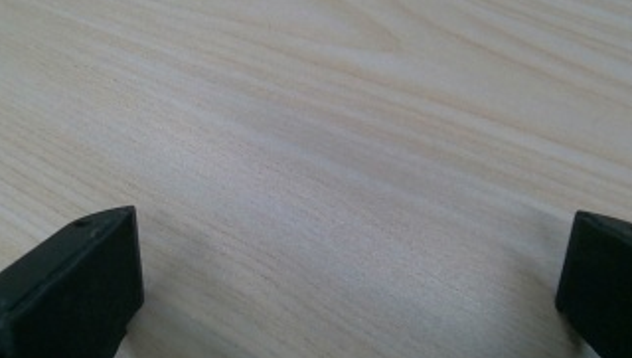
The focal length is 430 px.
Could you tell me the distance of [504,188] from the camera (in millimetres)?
112

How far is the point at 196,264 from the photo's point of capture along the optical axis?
10.1 centimetres

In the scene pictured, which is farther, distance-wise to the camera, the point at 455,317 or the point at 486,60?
the point at 486,60

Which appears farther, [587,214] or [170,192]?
[170,192]

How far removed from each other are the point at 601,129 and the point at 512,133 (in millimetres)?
26

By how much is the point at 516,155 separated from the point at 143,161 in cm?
10.0

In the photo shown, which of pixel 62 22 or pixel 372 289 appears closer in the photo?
pixel 372 289

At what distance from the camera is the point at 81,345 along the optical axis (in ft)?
0.207

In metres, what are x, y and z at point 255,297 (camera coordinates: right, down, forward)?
(-0.014, 0.027, 0.098)

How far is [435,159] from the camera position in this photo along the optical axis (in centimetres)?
11.6

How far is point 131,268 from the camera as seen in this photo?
0.077m

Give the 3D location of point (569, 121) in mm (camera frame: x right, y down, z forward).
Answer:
(71, -16, 123)

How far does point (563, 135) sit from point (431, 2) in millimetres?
60

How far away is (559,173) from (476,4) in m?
0.063

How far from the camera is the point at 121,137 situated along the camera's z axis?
116 millimetres

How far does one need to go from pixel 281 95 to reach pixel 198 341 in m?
0.069

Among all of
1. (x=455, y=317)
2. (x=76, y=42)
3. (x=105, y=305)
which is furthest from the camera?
(x=76, y=42)

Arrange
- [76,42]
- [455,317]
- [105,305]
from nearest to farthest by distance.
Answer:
[105,305] < [455,317] < [76,42]

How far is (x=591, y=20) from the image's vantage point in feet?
0.463

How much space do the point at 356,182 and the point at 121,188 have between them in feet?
0.199

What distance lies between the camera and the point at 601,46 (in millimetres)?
136

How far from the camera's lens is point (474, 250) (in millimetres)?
105

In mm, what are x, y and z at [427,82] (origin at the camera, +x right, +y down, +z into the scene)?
(33, -28, 128)
